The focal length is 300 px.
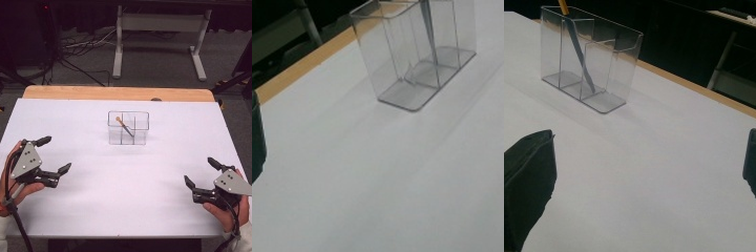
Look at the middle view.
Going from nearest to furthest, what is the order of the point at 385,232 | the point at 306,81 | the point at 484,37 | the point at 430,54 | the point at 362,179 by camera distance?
the point at 385,232 < the point at 362,179 < the point at 430,54 < the point at 484,37 < the point at 306,81

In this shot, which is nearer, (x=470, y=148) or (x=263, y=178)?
(x=470, y=148)

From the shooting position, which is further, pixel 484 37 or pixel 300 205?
pixel 484 37

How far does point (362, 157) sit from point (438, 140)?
7.1 cm

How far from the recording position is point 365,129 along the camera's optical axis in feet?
0.992

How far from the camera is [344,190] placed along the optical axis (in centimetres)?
24.8

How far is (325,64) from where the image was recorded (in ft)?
1.451

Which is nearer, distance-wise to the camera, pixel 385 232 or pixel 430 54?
pixel 385 232

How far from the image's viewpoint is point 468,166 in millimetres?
234

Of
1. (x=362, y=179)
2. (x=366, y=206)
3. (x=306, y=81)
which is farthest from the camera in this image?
(x=306, y=81)

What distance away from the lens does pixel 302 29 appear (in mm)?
1907

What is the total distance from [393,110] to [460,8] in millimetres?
125

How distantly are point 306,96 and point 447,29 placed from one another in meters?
0.198

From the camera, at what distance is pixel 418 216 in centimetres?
21.2

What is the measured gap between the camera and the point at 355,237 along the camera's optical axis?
212mm

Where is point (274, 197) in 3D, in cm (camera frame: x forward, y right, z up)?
(26.4, -9.2, -6.3)

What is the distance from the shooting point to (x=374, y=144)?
28.2 cm

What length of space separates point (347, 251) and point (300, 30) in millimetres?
1898

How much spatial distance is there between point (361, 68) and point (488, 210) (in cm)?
26.3

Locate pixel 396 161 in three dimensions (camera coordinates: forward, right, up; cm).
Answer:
(25.7, 1.6, -3.1)

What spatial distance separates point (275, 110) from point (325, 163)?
143mm

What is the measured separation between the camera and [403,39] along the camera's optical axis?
254 millimetres

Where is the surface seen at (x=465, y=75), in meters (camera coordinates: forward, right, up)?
(0.329, 0.098, 0.057)
